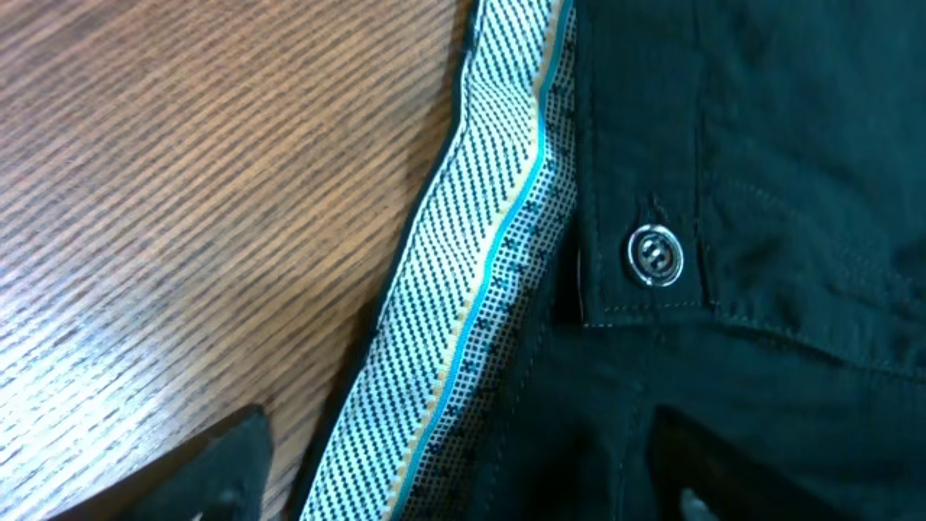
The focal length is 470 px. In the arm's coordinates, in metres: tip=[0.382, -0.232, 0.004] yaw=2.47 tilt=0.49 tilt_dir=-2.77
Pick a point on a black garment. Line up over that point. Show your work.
Black garment: at (750, 100)
Spot straight below the gripper: (449, 413)
Offset right in the picture ≈ 0.083 m
Offset up in the picture ≈ 0.077 m
Picture right, in the arm's axes = (cos(yaw), sin(yaw)) = (cos(2.47), sin(2.47)) = (-0.783, 0.622)
Picture up, in the arm's axes = (-sin(yaw), cos(yaw)) = (-0.622, -0.783)
Move = offset right · picture right + offset up · picture up = 0.083 · (-0.783, 0.622) + 0.077 · (-0.622, -0.783) = (-0.113, -0.009) m
Goal = tip + move = (0.382, -0.232) + (-0.113, -0.009) = (0.269, -0.241) m
Length of the move = √((-0.113)² + (-0.009)²) = 0.113 m
Lined up already (within 0.02 m)? 0.113 ≥ 0.02, so no
